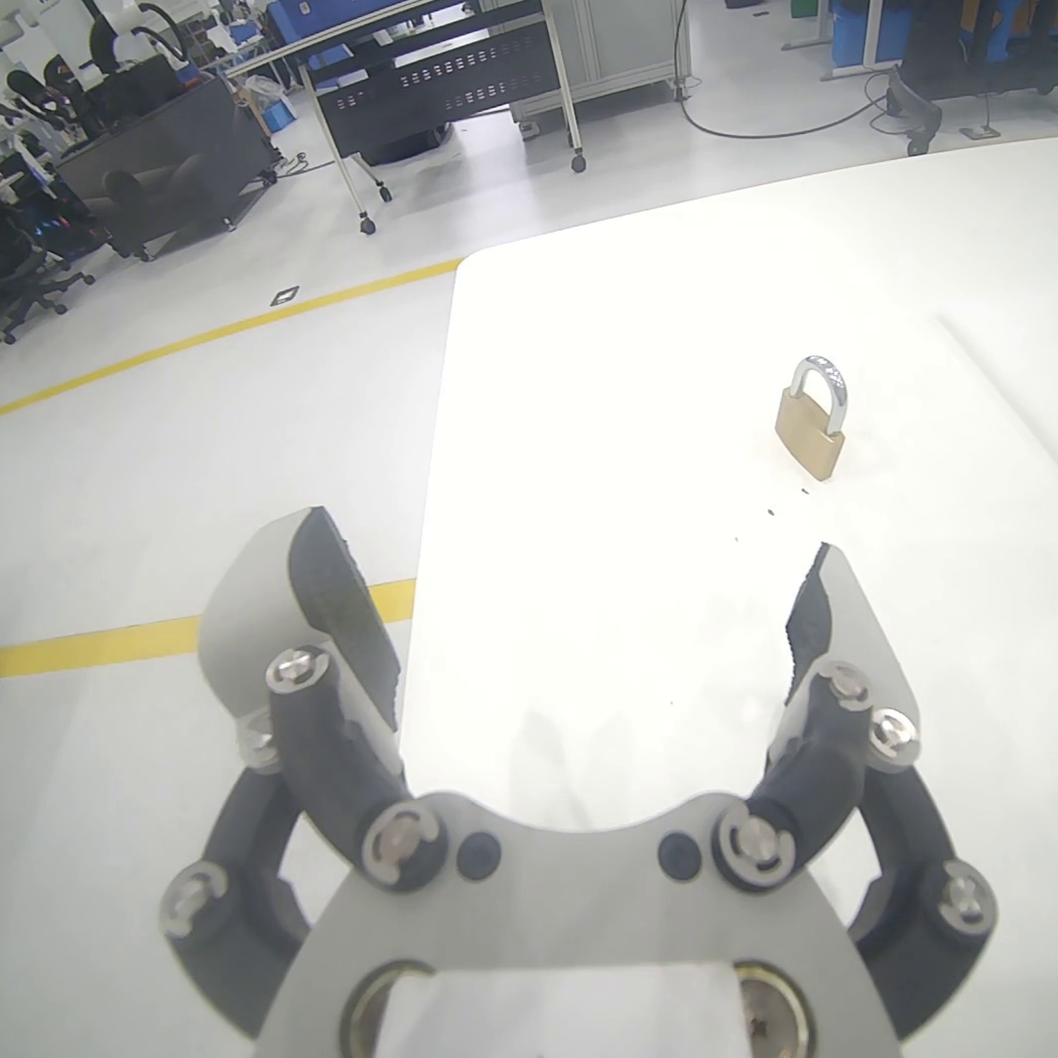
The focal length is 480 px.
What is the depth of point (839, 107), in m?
2.091
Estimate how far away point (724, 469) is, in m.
0.283
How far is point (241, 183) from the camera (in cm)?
322.1
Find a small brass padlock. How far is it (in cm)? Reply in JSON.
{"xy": [812, 422], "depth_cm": 25.3}
